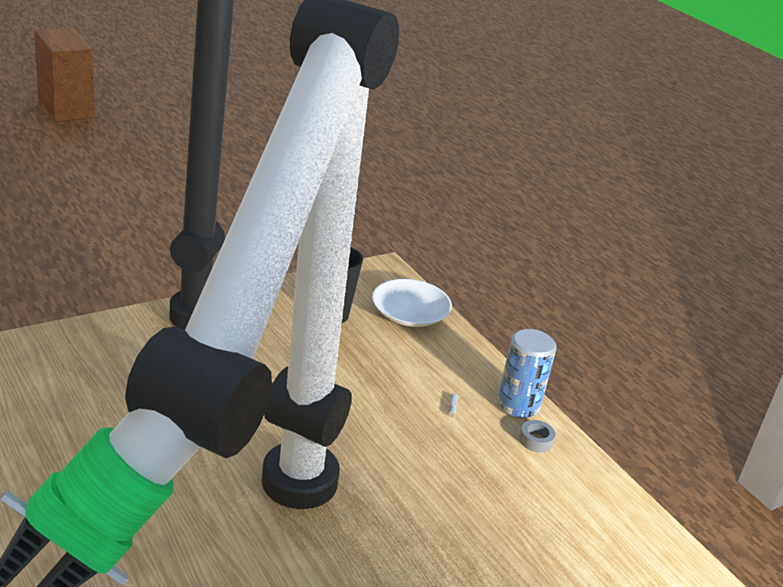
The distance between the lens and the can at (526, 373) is 1.5 metres.
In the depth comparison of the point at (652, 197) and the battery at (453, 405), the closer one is the battery at (453, 405).
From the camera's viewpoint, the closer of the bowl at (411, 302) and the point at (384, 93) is the bowl at (411, 302).
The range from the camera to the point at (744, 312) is 3.6 metres.
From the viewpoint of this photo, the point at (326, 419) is 1.2 metres away.
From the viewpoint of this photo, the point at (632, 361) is 3.3 metres away.
